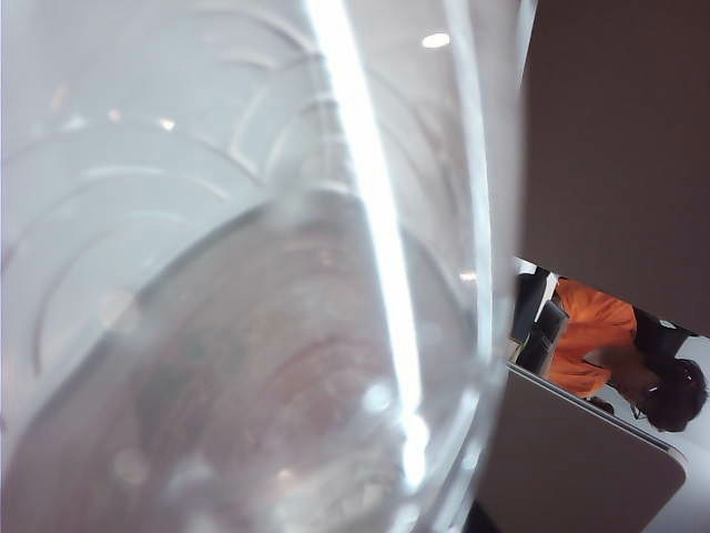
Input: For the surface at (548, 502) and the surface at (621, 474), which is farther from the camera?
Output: surface at (548, 502)
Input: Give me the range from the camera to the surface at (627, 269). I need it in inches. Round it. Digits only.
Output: 21
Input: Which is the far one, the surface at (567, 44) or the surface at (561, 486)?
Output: surface at (561, 486)
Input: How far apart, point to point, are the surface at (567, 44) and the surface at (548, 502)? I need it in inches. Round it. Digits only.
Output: 27
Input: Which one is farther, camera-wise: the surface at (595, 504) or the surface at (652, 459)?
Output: surface at (595, 504)
